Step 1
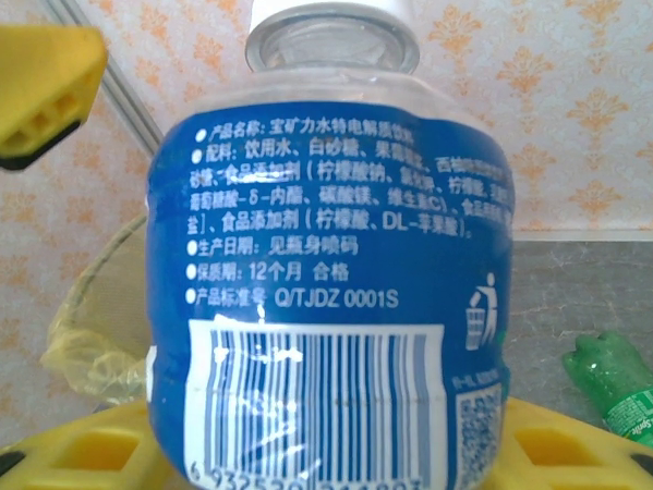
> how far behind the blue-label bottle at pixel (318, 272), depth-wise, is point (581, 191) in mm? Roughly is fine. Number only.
508
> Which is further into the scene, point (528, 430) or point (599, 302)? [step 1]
point (599, 302)
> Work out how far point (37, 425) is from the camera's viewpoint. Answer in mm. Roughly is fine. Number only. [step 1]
654
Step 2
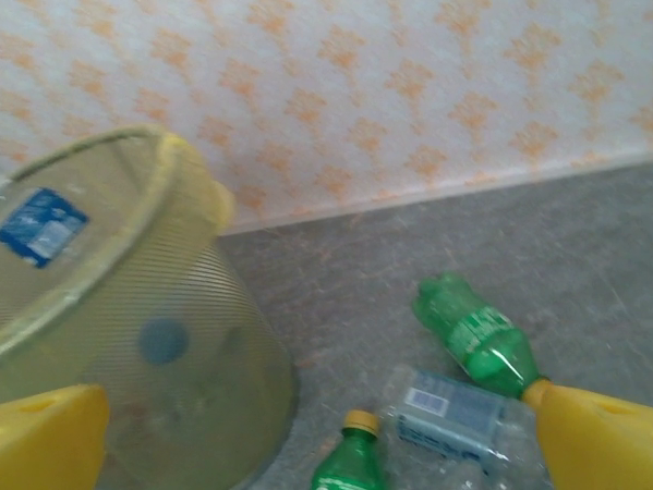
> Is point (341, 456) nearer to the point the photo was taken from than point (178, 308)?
no
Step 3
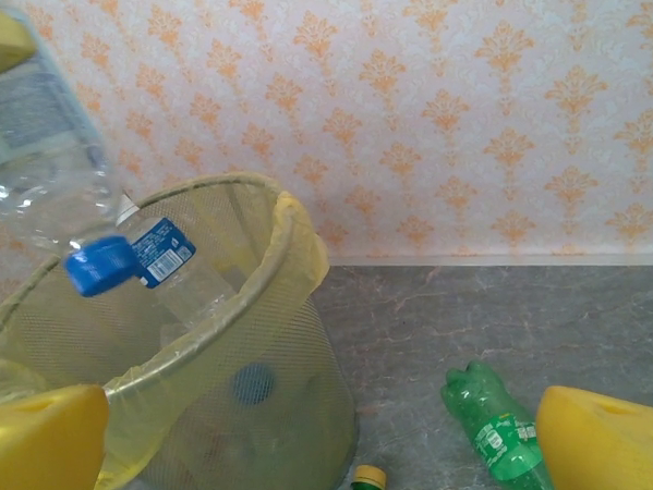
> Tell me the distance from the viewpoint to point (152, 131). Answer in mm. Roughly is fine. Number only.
720
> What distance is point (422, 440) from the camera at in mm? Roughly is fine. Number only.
449
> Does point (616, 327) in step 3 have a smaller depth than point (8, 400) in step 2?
no
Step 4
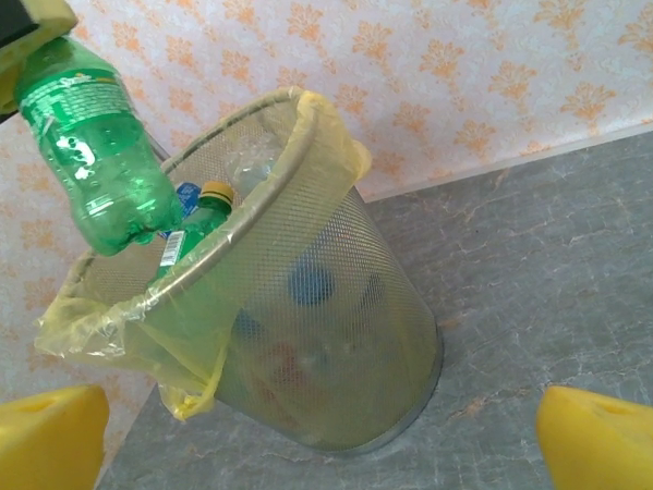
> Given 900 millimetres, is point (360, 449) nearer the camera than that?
yes
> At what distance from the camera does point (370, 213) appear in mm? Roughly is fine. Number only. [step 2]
630
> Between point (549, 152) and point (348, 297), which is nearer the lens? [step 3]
point (549, 152)
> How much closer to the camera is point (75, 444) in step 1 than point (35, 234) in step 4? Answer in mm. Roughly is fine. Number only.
605
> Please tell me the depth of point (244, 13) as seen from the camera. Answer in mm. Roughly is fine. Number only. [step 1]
577
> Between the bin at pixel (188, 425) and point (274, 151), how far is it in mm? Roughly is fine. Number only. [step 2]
425
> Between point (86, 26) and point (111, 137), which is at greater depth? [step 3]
point (111, 137)
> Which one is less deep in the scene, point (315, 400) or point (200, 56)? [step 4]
point (315, 400)
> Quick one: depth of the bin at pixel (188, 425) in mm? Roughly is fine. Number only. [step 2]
317
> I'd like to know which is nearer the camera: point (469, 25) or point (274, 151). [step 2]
point (469, 25)
